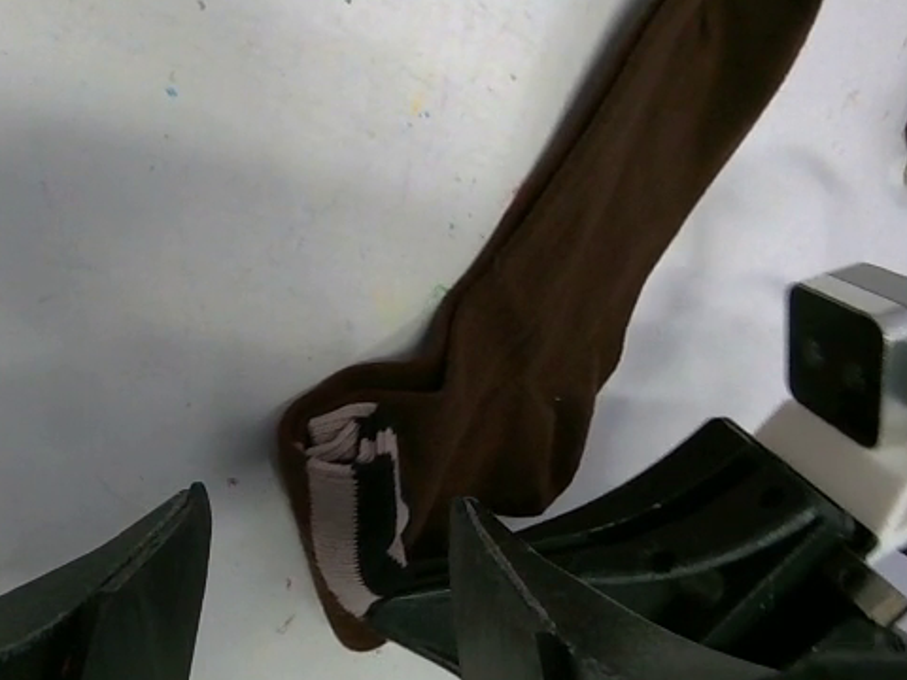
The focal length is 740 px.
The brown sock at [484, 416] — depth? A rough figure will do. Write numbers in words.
Two hundred forty millimetres.

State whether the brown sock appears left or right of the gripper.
Right.

